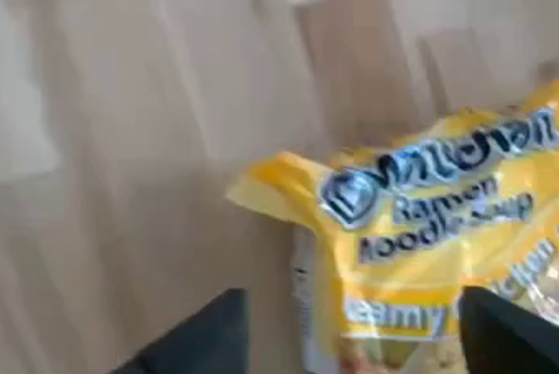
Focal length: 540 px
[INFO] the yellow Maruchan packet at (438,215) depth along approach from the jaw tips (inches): 2.1
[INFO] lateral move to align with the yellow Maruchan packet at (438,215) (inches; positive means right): +1.1
